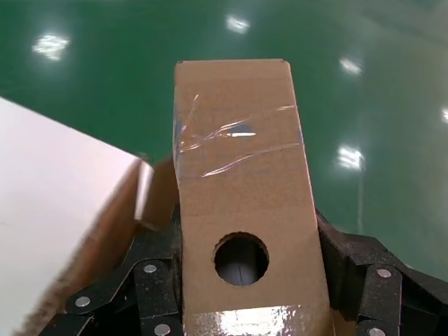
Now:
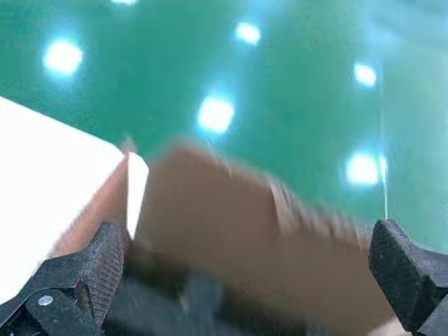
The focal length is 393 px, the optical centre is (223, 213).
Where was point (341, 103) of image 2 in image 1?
[326, 94]
